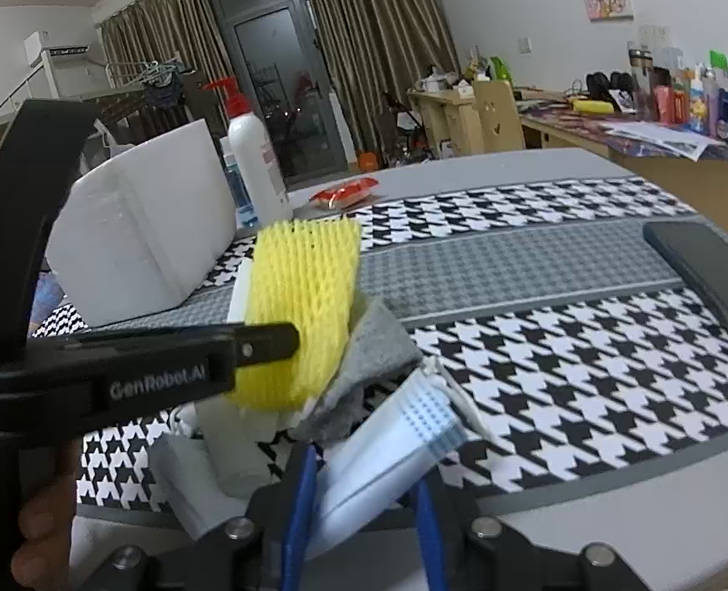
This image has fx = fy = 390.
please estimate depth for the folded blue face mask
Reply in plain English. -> Its depth is about 93 millimetres.
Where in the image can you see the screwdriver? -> There isn't a screwdriver in this view.
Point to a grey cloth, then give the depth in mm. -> (374,356), 180 millimetres
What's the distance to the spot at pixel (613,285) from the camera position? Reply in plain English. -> About 223 millimetres.
